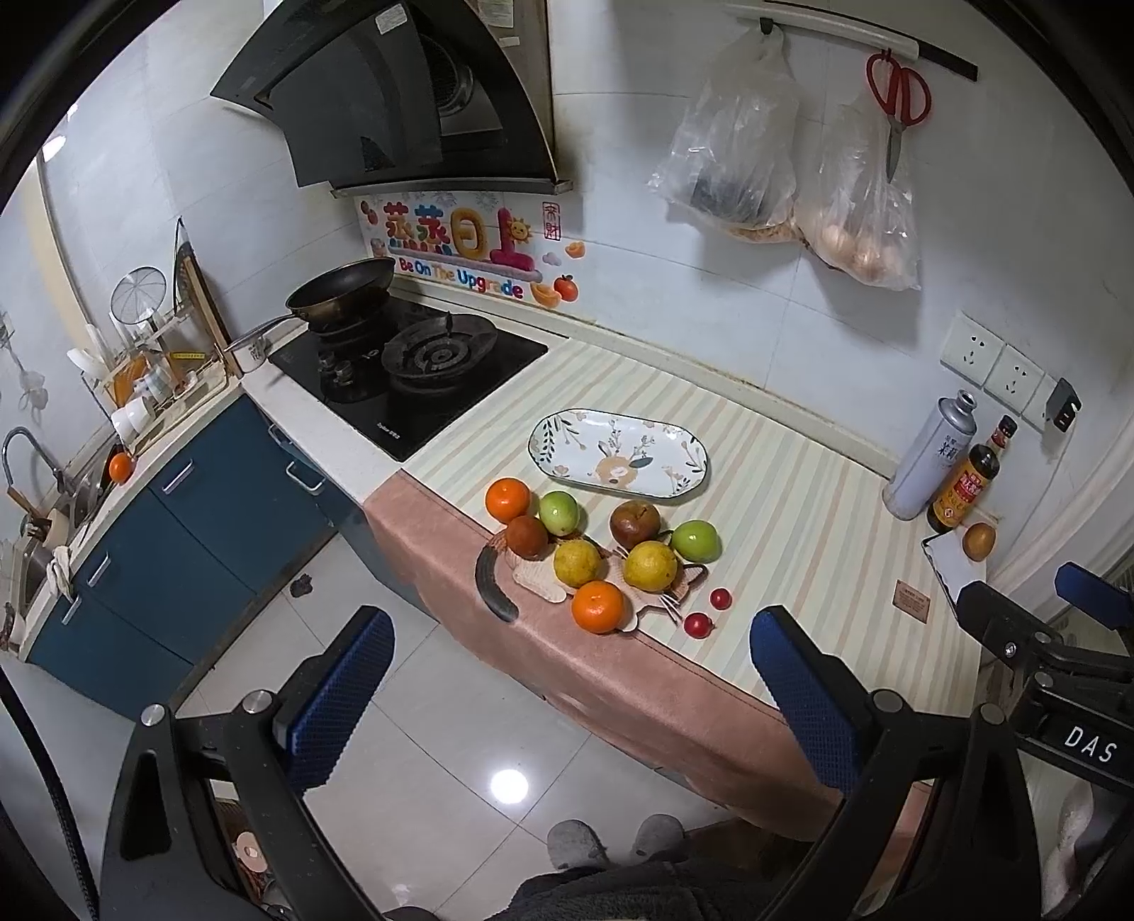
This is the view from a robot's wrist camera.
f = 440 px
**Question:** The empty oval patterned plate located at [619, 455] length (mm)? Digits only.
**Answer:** 283

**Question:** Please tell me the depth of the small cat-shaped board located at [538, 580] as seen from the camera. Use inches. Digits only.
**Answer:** 21.8

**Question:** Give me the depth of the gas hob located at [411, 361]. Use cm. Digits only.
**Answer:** 84.7

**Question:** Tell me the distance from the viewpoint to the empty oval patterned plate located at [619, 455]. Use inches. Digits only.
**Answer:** 26.8

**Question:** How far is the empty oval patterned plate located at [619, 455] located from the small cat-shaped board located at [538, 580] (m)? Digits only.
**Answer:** 0.243

